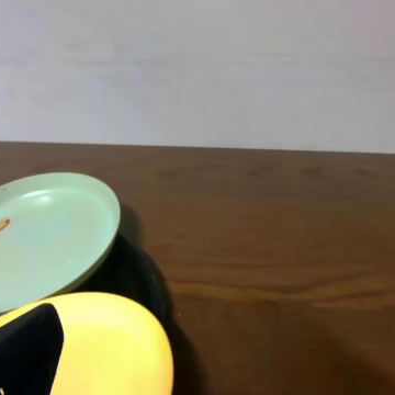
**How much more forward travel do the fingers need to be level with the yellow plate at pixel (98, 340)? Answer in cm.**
12 cm more.

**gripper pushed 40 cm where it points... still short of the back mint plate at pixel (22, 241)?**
no

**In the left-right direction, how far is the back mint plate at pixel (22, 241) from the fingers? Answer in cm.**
Maybe 21 cm to the left.

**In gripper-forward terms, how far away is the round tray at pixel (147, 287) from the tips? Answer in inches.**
Estimated 7 in.

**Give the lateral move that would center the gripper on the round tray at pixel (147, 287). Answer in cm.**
For the round tray at pixel (147, 287): 7 cm to the left.

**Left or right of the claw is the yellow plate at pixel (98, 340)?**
Hmm, left.

